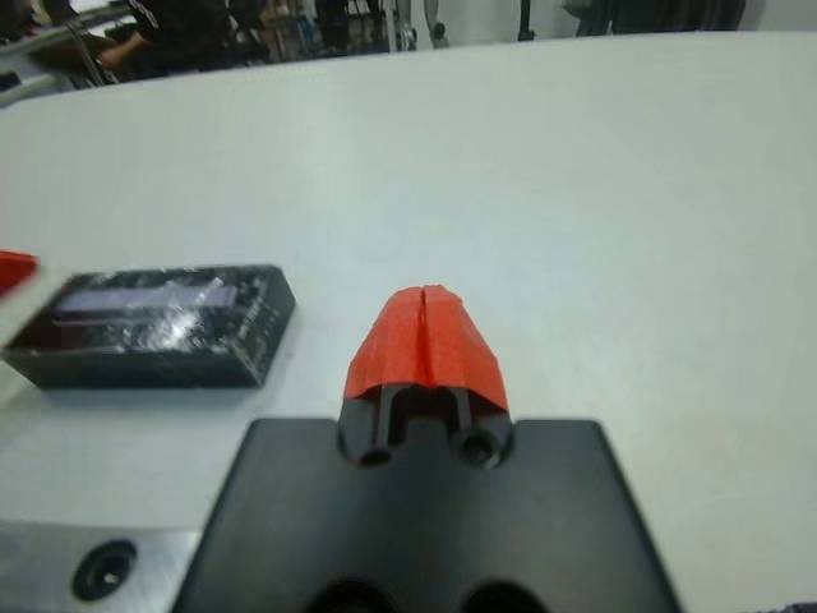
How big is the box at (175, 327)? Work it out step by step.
Real size ≈ 11.2 cm
Edges: (21, 330), (286, 325)
Size in pixels = √((286 - 21)² + (330 - 325)²) = 265 px
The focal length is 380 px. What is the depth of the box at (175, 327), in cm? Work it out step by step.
Distance = focal length · real size / size in pixels = 380 · 11.2 / 265 = 16.1 cm
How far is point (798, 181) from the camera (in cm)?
22.2
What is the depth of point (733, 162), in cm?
24.3
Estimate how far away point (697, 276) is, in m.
0.18
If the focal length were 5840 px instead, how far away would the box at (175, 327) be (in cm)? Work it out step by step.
Distance = focal length · real size / size in pixels = 5840 · 11.2 / 265 = 246.8 cm
